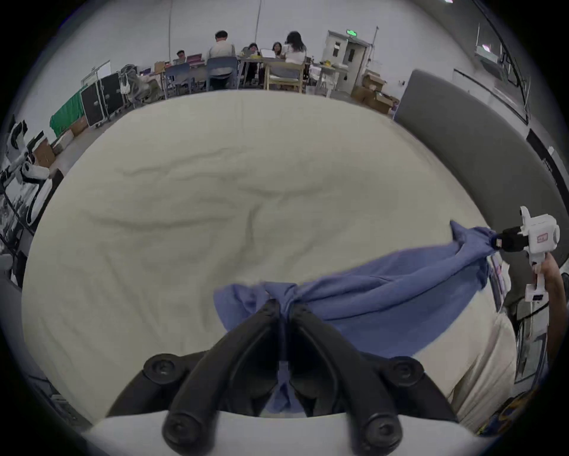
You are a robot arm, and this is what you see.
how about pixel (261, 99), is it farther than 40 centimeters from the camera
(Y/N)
Y
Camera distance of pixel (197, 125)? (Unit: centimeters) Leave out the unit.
42.8
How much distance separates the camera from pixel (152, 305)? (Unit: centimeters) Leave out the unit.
15.3
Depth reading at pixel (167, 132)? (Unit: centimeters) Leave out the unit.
39.6
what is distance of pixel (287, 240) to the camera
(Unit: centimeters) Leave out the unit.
23.5
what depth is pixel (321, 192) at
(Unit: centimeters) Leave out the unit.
30.4
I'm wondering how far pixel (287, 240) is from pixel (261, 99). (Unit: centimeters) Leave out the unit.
76.8
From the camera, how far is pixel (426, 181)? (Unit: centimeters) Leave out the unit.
43.2
